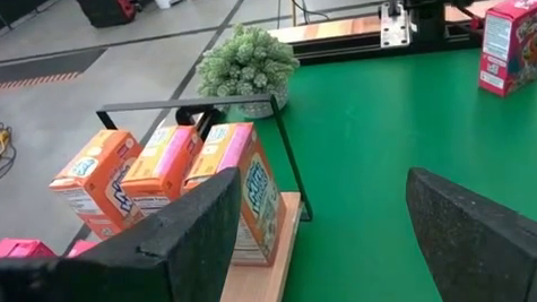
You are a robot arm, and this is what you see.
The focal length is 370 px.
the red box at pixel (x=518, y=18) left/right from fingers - right by 25.9 cm
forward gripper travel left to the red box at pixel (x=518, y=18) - 35.3 cm
